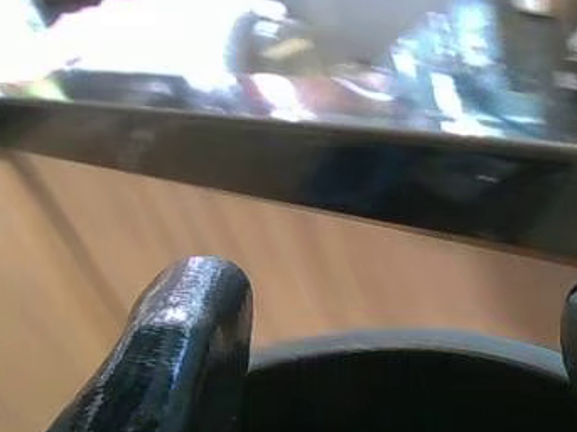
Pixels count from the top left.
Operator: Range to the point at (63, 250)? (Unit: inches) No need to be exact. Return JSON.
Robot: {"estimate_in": 42}
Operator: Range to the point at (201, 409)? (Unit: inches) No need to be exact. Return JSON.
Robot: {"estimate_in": 3}
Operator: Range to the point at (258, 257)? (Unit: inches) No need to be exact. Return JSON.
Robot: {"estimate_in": 31}
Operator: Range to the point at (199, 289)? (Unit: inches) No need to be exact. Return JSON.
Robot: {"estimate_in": 3}
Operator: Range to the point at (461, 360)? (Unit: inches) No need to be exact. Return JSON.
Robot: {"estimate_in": 9}
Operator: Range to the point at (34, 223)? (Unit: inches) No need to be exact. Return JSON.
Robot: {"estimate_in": 40}
